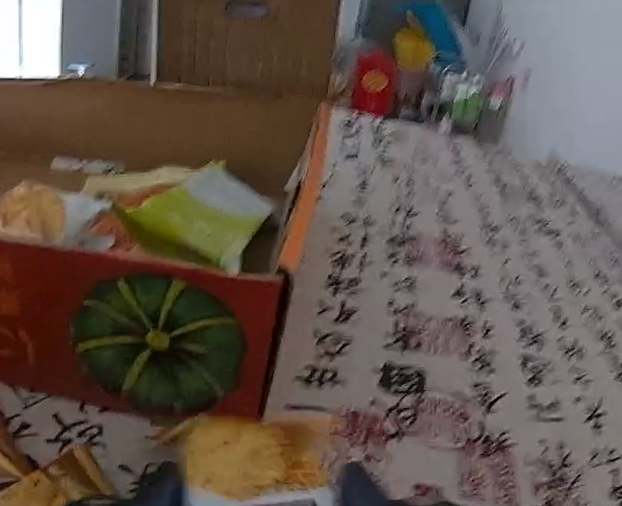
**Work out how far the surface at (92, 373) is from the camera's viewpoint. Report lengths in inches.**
Its depth is about 7.2 in.

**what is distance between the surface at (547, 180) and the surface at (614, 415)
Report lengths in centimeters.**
Looks like 37.9 cm.

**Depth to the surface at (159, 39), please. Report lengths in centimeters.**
Depth: 107.0 cm.

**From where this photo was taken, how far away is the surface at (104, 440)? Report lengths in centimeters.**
That's 18.0 cm.

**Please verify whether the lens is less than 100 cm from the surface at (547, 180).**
yes

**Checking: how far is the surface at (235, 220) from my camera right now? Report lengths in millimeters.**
Estimated at 248 mm.

